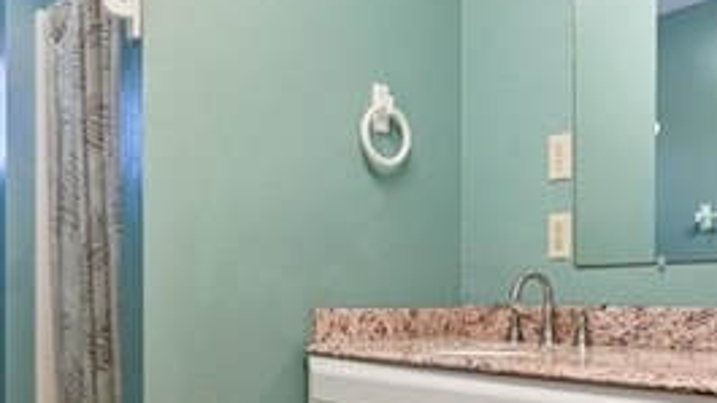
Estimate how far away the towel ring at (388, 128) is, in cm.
192.2
